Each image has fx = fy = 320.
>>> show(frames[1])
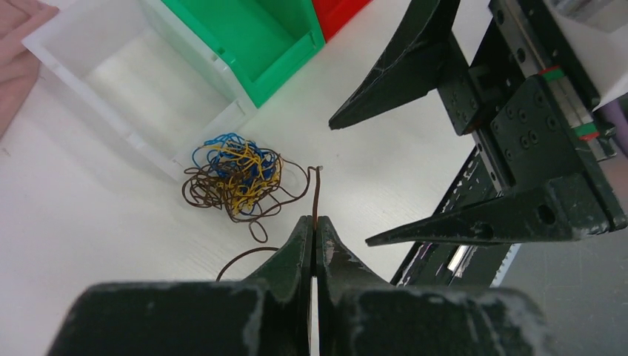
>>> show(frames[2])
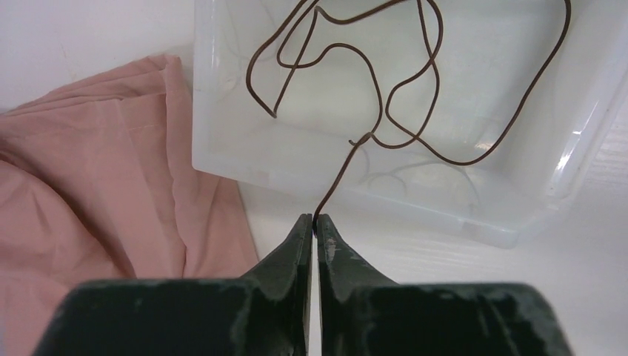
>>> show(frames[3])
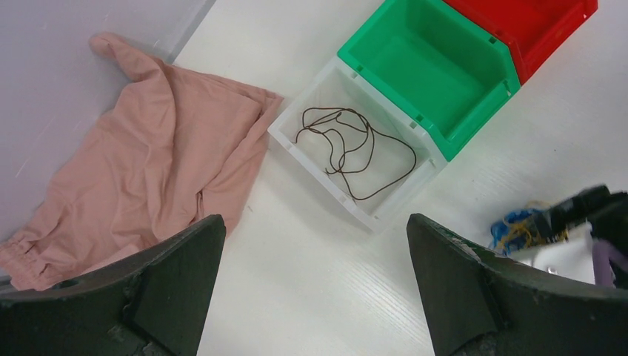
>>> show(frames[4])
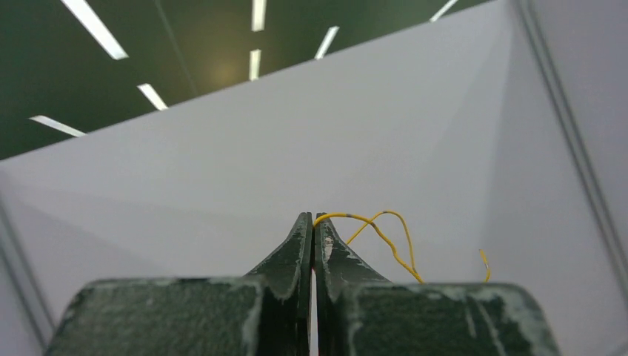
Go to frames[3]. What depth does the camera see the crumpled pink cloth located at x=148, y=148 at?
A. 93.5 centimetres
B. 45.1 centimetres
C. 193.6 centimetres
B
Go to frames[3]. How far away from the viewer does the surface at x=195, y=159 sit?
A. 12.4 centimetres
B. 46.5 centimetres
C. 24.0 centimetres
B
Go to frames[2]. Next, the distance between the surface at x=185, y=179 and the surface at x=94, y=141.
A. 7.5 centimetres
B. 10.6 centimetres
B
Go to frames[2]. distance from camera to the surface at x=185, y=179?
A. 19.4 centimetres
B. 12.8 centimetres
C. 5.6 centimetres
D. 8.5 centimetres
A
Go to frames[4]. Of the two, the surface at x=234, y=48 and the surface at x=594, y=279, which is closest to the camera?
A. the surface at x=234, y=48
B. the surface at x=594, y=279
B
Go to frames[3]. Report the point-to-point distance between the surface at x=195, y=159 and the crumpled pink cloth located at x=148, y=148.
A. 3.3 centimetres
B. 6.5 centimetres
B
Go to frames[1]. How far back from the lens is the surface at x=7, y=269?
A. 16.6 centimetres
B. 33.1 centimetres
B
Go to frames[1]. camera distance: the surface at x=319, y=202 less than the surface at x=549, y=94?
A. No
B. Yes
A
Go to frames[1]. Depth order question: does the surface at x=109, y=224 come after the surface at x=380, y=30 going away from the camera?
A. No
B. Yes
A
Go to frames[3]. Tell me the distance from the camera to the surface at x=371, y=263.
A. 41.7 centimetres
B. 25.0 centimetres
A
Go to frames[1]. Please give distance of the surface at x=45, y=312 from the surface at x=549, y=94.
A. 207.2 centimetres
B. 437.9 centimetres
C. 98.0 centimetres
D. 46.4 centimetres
D
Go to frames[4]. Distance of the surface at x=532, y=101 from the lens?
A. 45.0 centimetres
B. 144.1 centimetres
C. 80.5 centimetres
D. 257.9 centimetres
C
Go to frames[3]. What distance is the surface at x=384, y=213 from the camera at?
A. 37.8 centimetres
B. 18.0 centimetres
A
